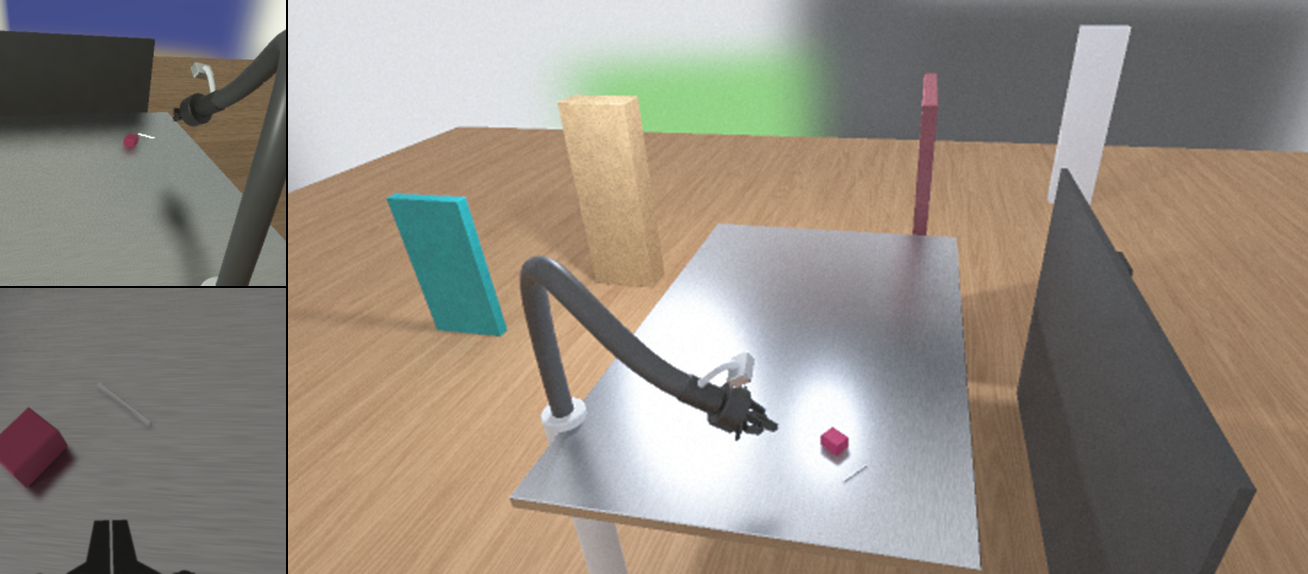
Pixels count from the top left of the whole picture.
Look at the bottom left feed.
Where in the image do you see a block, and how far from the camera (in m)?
(27,447), 0.284 m

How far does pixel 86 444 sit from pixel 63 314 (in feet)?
0.500

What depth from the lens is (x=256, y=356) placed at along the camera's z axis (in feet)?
1.086

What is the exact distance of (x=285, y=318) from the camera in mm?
346

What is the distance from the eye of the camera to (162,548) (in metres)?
0.263

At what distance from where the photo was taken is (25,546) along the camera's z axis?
275mm

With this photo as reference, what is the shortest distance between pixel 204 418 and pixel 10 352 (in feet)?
0.639

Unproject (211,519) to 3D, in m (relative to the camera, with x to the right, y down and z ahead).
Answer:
(0.045, 0.059, 0.269)

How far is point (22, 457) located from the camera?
0.280 meters

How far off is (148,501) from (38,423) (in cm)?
9.9

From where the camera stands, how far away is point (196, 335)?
351 mm

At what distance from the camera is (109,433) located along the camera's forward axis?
312 mm

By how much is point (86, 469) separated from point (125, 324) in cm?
14.8

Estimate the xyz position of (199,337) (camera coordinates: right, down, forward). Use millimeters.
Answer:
(48, -80, 349)

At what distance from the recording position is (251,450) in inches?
11.42
